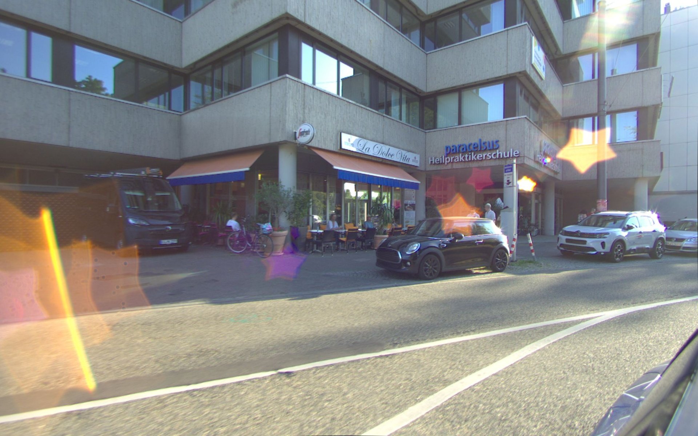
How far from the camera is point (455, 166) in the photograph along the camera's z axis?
18.1 metres

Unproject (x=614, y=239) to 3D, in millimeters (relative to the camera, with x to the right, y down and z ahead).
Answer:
(8807, 817, 11774)

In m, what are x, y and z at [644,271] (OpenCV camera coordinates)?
(7.94, 1.47, 9.53)

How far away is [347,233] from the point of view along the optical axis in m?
12.4

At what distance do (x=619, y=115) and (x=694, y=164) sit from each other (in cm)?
1470

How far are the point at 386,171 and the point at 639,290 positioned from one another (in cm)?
902

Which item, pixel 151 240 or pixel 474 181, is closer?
pixel 151 240

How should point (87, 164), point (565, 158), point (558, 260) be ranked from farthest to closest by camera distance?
point (565, 158), point (87, 164), point (558, 260)

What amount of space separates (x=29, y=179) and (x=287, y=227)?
10.9 m

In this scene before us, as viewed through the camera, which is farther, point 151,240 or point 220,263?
point 151,240

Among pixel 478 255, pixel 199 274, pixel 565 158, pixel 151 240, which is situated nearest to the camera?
pixel 199 274

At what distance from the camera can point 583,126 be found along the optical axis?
75.4 feet

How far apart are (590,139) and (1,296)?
27.7m

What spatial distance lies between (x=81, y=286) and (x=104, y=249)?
19.7 feet

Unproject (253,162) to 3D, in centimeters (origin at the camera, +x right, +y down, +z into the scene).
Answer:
(-359, -197, 1434)

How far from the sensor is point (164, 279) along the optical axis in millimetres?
7824

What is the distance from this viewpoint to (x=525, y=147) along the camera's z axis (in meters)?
15.6

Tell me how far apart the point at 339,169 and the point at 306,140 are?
1.38 m

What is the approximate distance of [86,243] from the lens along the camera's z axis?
506 inches

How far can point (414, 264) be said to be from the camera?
8.41 m

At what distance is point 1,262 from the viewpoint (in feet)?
30.6

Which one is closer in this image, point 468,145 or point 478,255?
point 478,255

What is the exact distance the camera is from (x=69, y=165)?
50.0 ft
